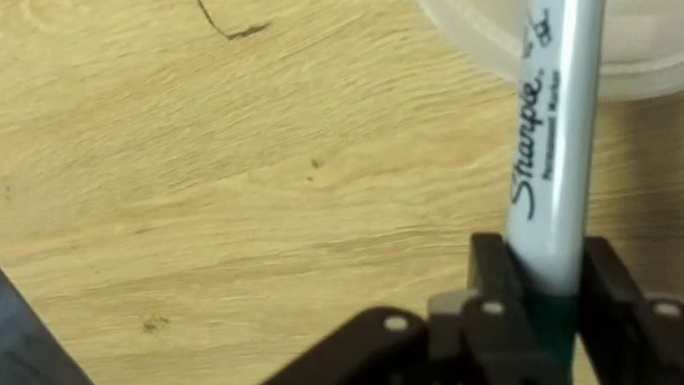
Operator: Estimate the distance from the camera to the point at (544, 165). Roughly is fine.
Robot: About 6 inches
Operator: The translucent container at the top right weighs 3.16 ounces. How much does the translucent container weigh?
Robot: 3.16 ounces
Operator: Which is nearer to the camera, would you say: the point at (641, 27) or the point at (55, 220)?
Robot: The point at (641, 27)
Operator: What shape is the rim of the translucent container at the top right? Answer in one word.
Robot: Round
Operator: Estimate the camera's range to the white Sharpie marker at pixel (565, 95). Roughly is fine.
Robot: About 6 inches
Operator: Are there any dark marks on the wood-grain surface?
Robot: Yes, there are a few dark marks on the wood-grain surface.
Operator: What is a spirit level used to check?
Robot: A spirit level is used to check whether a surface is perfectly horizontal or vertical.
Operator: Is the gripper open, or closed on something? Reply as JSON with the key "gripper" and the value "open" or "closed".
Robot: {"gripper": "closed"}
